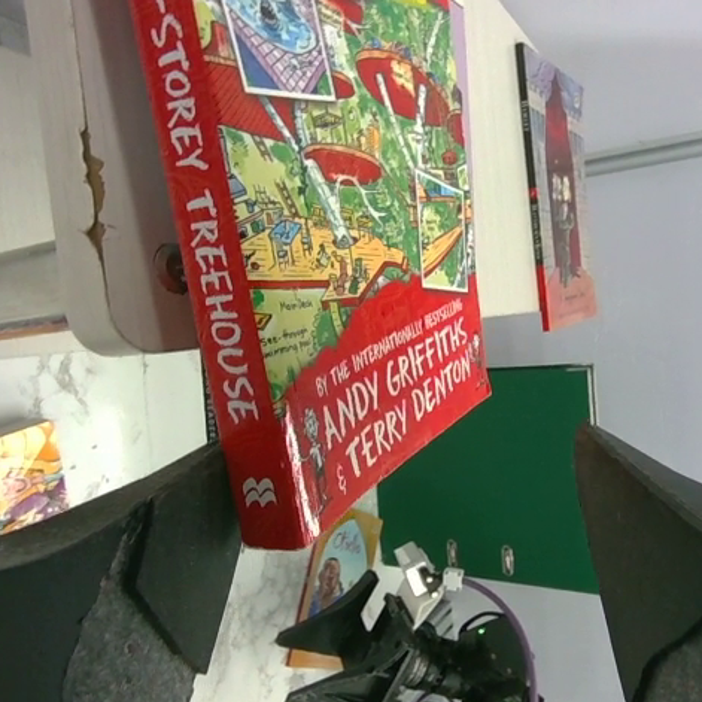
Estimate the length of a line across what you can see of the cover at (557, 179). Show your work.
Actual size ≈ 19.2 cm
Endpoints: (548, 63), (570, 323)
Size in the image = √((570 - 548)² + (323 - 63)²) = 261 px
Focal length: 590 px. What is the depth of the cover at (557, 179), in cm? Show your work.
Distance from the camera = focal length × actual size / size in the image = 590 × 19.2 / 261 = 43.4 cm
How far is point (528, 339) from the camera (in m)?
0.959
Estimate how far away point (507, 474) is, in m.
0.758
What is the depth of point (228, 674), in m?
0.597
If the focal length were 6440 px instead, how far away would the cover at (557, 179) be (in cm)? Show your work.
Distance from the camera = focal length × actual size / size in the image = 6440 × 19.2 / 261 = 473.7 cm
